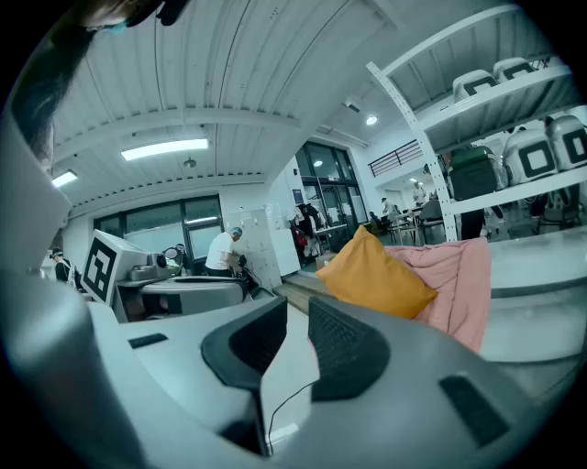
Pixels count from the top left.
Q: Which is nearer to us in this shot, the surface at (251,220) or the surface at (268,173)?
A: The surface at (251,220).
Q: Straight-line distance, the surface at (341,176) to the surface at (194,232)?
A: 5.25 meters.
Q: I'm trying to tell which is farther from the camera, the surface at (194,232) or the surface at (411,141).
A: The surface at (411,141).
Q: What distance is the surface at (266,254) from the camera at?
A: 2.84 meters.
